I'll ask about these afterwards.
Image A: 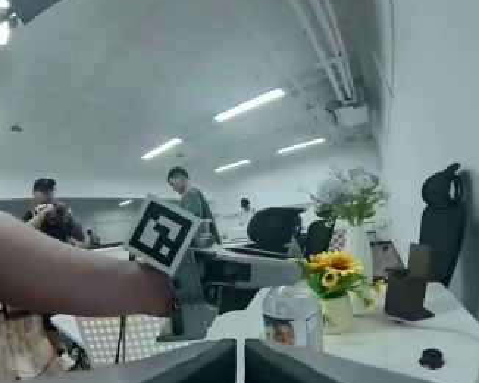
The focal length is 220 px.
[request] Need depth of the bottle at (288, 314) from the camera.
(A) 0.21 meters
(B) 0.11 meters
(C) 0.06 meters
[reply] A
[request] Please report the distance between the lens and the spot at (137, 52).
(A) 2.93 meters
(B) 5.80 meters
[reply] A
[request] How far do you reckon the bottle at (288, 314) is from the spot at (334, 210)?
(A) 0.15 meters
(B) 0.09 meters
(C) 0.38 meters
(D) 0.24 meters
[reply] C
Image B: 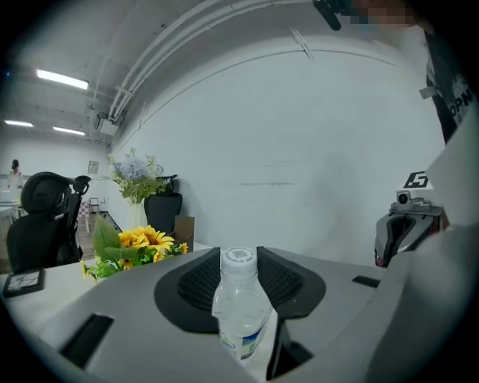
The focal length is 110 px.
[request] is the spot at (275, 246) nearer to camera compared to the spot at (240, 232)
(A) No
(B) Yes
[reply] B
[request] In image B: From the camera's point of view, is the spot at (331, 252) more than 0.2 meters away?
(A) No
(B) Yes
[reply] B
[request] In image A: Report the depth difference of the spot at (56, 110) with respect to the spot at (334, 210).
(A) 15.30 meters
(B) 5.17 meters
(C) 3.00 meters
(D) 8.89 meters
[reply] C
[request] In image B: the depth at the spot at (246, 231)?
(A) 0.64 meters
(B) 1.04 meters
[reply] A
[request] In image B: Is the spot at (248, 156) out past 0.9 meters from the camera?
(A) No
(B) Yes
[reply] A
